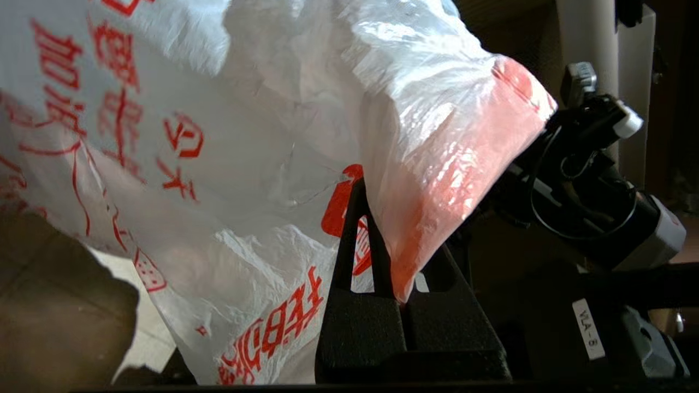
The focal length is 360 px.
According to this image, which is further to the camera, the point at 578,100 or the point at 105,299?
the point at 105,299

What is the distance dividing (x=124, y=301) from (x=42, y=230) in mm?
159

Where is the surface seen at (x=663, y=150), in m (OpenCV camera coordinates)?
(0.881, -0.133, 0.987)

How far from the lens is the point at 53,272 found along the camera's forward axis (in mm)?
507

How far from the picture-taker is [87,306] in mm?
533

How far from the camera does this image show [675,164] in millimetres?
977

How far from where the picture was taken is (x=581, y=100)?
419mm

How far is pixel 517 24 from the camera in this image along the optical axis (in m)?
0.602

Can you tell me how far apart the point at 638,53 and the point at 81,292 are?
89.3cm

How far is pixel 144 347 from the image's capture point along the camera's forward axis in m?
0.589

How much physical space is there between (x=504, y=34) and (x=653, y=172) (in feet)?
2.549

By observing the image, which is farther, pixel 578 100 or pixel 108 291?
pixel 108 291

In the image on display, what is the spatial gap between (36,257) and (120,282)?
0.392ft

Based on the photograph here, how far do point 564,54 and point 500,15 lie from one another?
0.450ft

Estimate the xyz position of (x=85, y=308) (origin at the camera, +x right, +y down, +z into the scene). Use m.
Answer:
(-0.392, 0.165, 0.531)

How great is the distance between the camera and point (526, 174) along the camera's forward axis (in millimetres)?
479

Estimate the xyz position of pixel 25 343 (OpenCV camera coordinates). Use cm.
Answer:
(-41.9, 18.9, 46.4)

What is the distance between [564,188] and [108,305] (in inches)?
27.41

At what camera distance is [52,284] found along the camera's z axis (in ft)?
1.646

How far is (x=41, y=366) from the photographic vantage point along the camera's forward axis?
18.57 inches
